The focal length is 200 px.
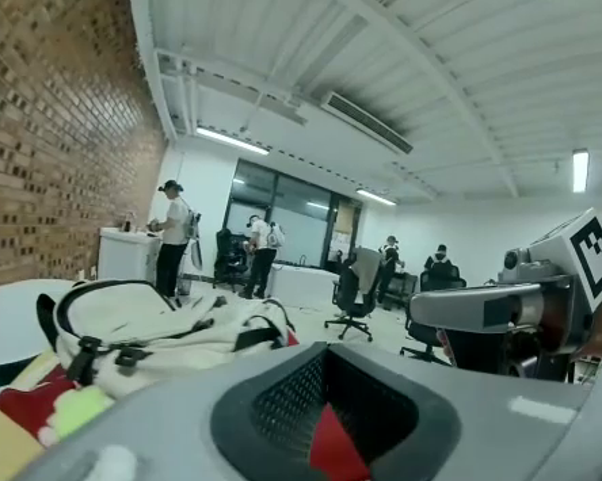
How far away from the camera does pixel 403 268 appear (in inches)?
177.80

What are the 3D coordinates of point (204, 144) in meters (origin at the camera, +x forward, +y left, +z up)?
(3.643, 1.911, 1.860)

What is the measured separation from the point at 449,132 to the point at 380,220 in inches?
125.94

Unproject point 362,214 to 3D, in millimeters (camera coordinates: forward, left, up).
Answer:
(5377, -1676, 713)

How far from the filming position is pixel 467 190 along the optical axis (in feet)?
11.282

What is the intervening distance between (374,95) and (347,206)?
10.876 ft

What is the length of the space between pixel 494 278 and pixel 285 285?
3912mm

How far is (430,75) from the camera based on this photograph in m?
1.285

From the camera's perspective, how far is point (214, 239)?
3.867 metres

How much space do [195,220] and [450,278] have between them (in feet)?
10.763

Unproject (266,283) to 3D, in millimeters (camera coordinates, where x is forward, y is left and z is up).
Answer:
(3643, 629, -780)

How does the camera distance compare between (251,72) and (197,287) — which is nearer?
(251,72)

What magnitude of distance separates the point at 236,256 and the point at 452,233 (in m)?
4.457

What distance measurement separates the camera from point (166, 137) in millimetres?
3052

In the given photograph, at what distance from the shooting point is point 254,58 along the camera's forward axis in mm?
1792

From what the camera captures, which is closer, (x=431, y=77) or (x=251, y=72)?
(x=431, y=77)

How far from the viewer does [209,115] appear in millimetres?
3048

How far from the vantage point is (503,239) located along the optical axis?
2686 millimetres

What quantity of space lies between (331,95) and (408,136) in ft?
4.695

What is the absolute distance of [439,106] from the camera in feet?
5.847

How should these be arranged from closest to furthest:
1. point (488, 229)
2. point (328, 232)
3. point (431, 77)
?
1. point (431, 77)
2. point (488, 229)
3. point (328, 232)

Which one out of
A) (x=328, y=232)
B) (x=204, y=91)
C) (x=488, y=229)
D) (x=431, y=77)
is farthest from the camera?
(x=328, y=232)

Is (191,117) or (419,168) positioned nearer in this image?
(191,117)
